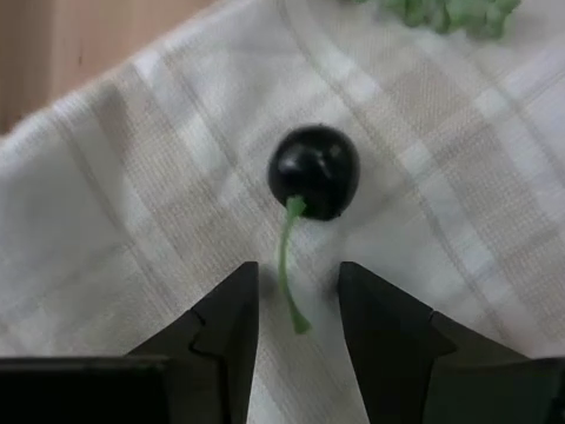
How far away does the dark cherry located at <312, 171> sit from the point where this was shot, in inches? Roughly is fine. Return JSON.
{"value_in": 4}
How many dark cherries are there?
There is one dark cherry.
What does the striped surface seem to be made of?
Woven fabric
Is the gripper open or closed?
Open
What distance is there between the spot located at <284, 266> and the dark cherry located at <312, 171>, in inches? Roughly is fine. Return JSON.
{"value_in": 1}
